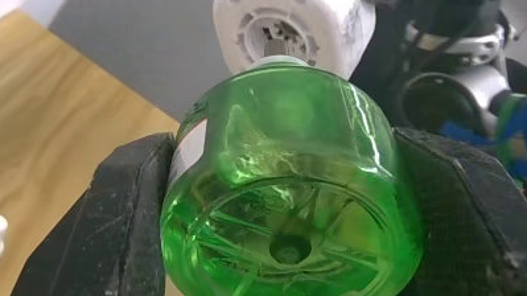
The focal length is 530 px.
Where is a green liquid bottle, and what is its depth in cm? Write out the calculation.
Location: (291, 230)
Opposite edges: (162, 237), (396, 160)
Apparent span = sqrt((396 - 162)^2 + (237 - 160)^2) = 246 px
True span: about 4.0 cm
Distance = focal length * true span / apparent span = 530 * 4.0 / 246 = 8.6 cm
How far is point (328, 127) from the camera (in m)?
0.084
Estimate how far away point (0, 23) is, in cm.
55.2
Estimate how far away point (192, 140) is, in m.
0.091
